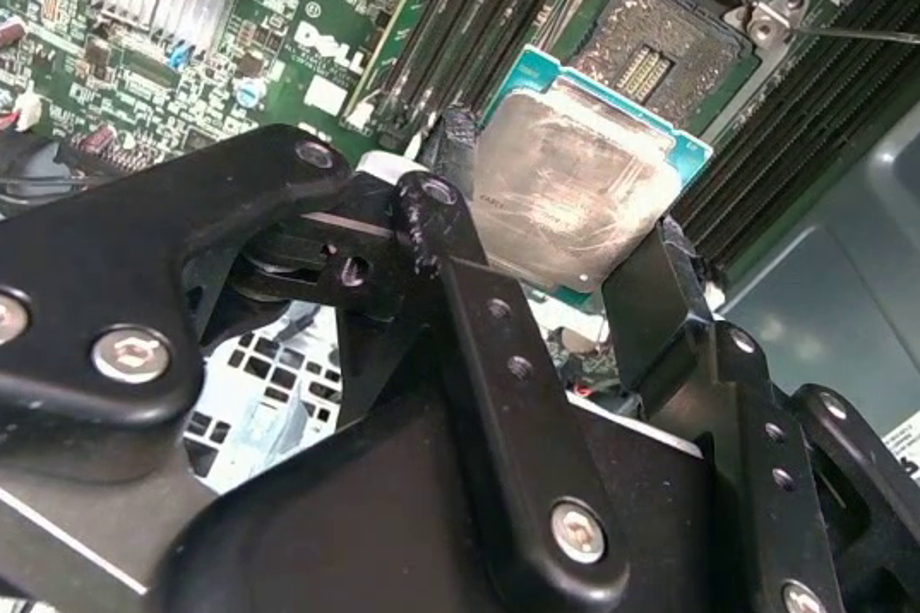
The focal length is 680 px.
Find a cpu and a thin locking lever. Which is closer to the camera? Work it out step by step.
Cpu: at (573, 185), depth ~ 14.1 cm
Thin locking lever: at (890, 36), depth ~ 22.3 cm
Comparison: 14.1 < 22.3
Closer to the camera: cpu
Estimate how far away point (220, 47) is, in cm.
24.3
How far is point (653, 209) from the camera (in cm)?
14.3
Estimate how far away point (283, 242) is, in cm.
10.0
